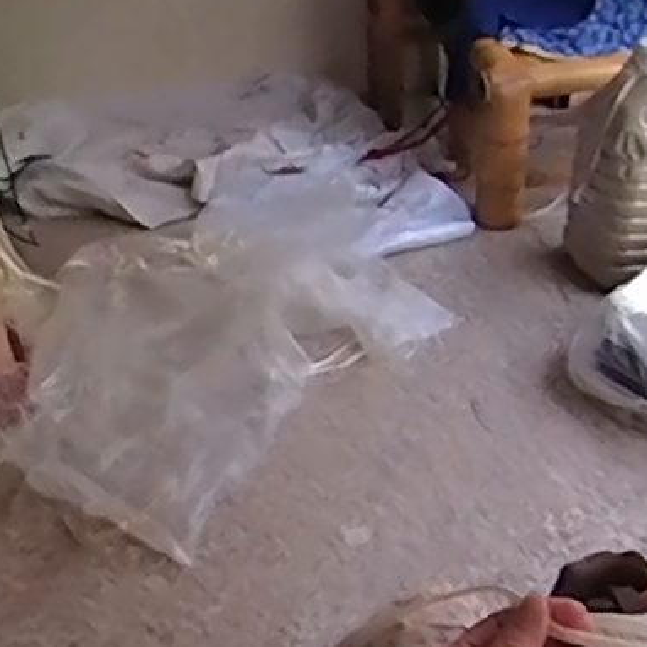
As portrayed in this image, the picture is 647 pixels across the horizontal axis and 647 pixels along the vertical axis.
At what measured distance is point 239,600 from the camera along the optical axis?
3.789ft

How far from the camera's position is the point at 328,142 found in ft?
6.810

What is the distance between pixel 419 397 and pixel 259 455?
26.9 cm

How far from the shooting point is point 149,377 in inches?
58.24

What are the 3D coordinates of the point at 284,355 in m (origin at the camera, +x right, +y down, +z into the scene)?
(-0.057, 0.048, 1.474)

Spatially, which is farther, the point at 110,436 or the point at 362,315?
the point at 362,315

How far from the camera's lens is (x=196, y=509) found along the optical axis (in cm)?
123.4

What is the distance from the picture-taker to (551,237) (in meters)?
1.880

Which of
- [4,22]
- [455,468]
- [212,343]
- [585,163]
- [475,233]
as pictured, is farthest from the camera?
[4,22]

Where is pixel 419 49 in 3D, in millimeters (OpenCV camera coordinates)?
(210, -597, 2136)

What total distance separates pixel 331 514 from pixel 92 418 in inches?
14.50

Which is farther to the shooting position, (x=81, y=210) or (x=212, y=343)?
(x=81, y=210)

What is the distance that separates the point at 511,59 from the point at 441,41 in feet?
0.895

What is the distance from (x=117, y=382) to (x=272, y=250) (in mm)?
401

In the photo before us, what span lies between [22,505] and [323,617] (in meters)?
0.424

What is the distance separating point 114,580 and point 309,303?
1.748 ft

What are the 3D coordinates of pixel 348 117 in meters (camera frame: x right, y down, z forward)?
(0.057, -0.459, 2.189)

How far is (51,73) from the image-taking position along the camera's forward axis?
2414mm

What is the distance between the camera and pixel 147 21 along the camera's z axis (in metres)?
2.404

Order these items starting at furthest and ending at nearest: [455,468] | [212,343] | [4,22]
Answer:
[4,22], [212,343], [455,468]

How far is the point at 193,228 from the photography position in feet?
5.824

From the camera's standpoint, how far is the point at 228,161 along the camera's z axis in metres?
2.013

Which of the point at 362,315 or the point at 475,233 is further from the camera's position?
the point at 475,233
